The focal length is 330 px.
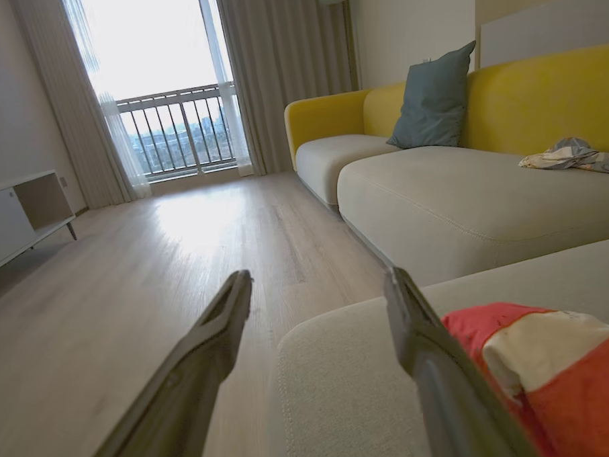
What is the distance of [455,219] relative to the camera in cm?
71.9

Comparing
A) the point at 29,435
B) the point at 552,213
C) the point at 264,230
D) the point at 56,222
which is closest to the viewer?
the point at 552,213

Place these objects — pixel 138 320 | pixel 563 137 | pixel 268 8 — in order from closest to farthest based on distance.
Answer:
pixel 563 137, pixel 138 320, pixel 268 8

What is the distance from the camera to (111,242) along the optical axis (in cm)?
220.3

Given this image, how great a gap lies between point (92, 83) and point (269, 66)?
1596 millimetres

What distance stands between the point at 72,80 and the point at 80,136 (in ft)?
1.580

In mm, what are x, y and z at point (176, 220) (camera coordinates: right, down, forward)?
(-911, -53, 2395)

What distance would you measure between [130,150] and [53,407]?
291.4 centimetres

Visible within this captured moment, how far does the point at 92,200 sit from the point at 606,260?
3.765 meters

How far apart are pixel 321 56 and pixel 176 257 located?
253.5cm

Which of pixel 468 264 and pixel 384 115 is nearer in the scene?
pixel 468 264

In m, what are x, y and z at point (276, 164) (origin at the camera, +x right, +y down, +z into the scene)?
(-0.291, -0.672, 3.547)

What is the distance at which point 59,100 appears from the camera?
2943mm

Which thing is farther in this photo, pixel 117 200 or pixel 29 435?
pixel 117 200

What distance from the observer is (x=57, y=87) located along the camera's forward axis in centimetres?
291.1

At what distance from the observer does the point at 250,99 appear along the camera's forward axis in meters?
3.291

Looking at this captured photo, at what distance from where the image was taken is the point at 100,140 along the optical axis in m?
3.112

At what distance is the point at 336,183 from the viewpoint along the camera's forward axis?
67.74 inches

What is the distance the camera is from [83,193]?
10.580 feet

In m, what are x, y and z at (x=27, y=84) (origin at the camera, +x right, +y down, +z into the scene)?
(-2.269, -1.182, 2.697)

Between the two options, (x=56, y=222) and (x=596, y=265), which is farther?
(x=56, y=222)

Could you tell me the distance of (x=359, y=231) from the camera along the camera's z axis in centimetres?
134.9

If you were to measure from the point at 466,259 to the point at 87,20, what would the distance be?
3.779 meters
